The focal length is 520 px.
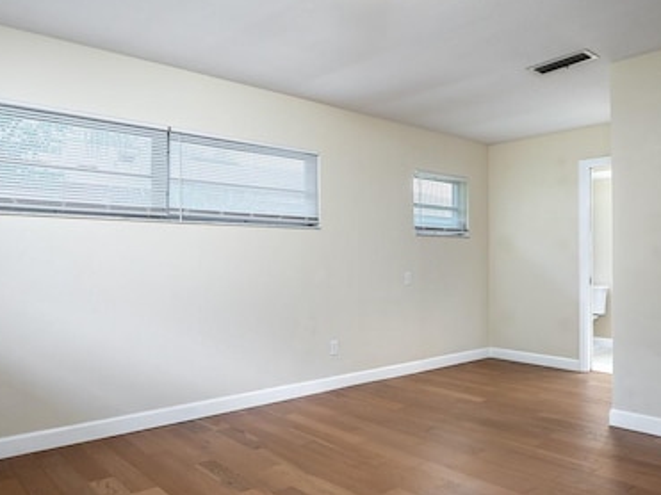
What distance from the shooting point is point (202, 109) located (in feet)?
12.4

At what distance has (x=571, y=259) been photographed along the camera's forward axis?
214 inches

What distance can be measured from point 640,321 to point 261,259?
2729mm

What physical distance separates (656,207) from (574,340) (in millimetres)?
2334

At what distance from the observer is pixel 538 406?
13.4 feet

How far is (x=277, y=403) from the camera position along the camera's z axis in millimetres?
4102

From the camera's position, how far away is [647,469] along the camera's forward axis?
9.42 feet

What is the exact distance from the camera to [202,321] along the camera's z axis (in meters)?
3.75

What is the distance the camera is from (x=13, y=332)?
2978mm

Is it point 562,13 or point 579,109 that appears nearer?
point 562,13

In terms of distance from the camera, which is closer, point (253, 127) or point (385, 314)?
point (253, 127)

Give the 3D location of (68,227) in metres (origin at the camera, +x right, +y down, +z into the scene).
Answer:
(-1.64, -0.13, 3.18)

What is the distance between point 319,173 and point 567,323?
3104mm

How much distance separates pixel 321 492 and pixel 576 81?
11.3 feet

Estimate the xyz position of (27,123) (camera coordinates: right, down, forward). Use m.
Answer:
(-1.84, -0.75, 3.06)

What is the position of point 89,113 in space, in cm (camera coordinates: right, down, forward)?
(-156, -87, 327)

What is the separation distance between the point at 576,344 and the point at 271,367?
10.7 feet

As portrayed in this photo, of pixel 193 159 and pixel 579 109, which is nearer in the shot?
pixel 193 159

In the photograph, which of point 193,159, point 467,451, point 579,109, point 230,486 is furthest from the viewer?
point 579,109

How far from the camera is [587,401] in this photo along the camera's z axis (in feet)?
13.9

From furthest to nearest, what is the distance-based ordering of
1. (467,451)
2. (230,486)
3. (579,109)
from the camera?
(579,109), (467,451), (230,486)

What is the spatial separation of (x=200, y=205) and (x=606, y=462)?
120 inches

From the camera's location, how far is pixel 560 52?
3.45 meters
